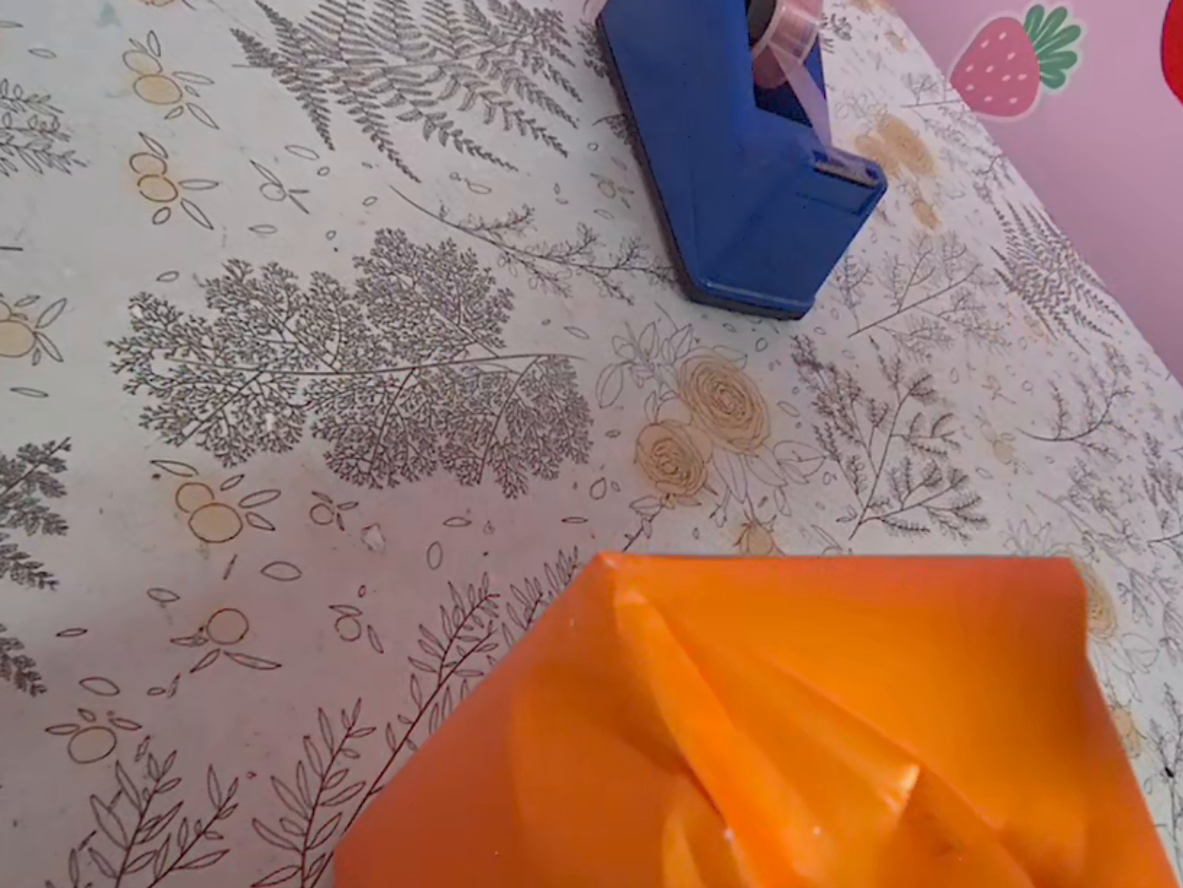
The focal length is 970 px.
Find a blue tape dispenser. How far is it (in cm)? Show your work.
Location: (713, 10)
Endpoints: (637, 136), (822, 76)
Span in the image = sqrt((822 - 637)^2 + (136 - 76)^2) = 194 px
Physical span: about 7.5 cm
Depth = focal length * physical span / span in the image = 970 * 7.5 / 194 = 37.5 cm
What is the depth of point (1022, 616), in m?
0.135
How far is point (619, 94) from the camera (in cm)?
41.7
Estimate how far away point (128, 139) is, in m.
0.268
